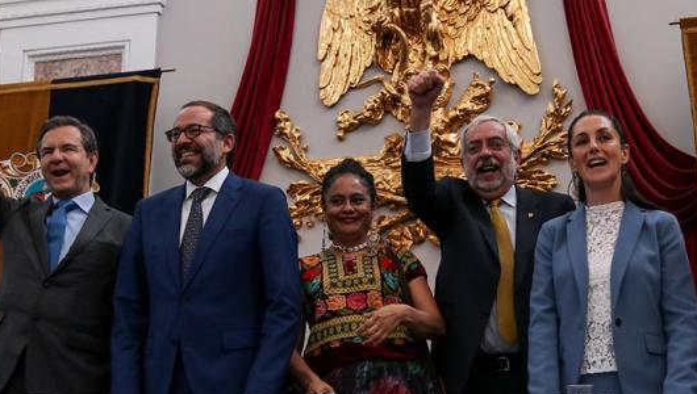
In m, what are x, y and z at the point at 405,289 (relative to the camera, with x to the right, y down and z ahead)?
(0.15, 0.25, 2.83)

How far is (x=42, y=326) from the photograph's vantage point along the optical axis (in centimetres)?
292

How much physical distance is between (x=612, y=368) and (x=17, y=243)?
1.72 meters

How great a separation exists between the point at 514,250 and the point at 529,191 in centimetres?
22

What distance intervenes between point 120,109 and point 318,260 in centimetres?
227

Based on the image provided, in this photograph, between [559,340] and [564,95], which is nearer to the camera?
[559,340]

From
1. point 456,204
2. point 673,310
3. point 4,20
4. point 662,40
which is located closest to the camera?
point 673,310

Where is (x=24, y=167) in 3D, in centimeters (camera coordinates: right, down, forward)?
(-150, -14, 498)

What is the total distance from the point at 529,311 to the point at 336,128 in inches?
92.9

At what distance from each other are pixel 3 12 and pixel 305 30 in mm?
1620

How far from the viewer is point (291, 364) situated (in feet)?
8.78

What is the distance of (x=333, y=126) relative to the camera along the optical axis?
4875 mm

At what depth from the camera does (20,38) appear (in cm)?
544

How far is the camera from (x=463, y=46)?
4737mm

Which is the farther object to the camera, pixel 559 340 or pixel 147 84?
pixel 147 84

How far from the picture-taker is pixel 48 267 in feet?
9.89

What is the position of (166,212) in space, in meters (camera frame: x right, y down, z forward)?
(-0.48, 0.04, 2.82)

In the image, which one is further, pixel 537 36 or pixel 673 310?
pixel 537 36

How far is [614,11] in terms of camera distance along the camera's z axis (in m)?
4.60

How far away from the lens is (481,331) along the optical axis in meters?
2.70

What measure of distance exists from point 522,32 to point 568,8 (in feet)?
0.73

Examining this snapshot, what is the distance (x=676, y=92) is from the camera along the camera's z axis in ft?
14.5

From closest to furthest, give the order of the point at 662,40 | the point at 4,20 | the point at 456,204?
the point at 456,204 → the point at 662,40 → the point at 4,20
